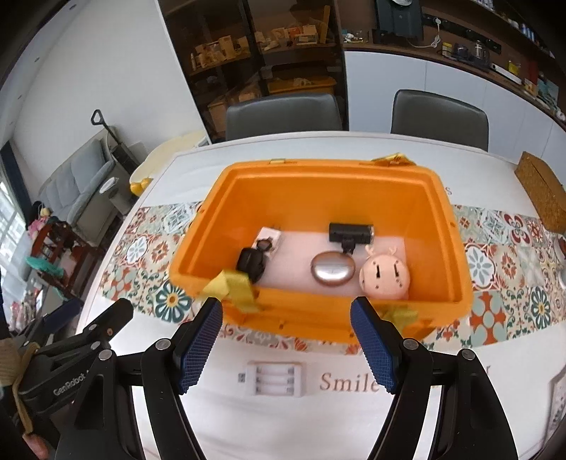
1. Say whether the black pouch at (250, 264) is located less than 220 mm from the camera that shot this.
no
2. Could you tell me how far apart the surface at (236, 75) and the orange plastic bin at (442, 226) really are? Roughly is fine. Reply in plain English.
Straight-line distance, the surface at (236, 75) to the orange plastic bin at (442, 226): 1426 mm.
3. Find the distance between the white battery charger at (274, 379) and the camera. Roughly is fine. Use a full sentence.
The depth of the white battery charger at (274, 379) is 249 mm.
4. I want to know how far the surface at (323, 309) is from the camera. Roughly is fine. Use a full sentence.
The picture puts the surface at (323, 309) at a depth of 159 mm.
5. Can you measure the surface at (325, 58) to the silver oval case at (333, 268)? Roughly is fine. Use a full sentence.
The 3D distance between the surface at (325, 58) and the silver oval case at (333, 268) comes to 1535 mm.
6. What's the range from the camera to the white card at (270, 236)? Roughly is fine. Use a full sentence.
In this image, the depth of the white card at (270, 236) is roughly 351 mm.
7. Distance of the silver oval case at (333, 268) from the lens? Roughly is fine. Use a full sentence.
From where the picture was taken, the silver oval case at (333, 268) is about 295 mm away.
8. Pick the farther one: the orange plastic bin at (442, 226) or the surface at (159, 165). Use a full sentence.
Out of the orange plastic bin at (442, 226) and the surface at (159, 165), the one further from the camera is the surface at (159, 165).
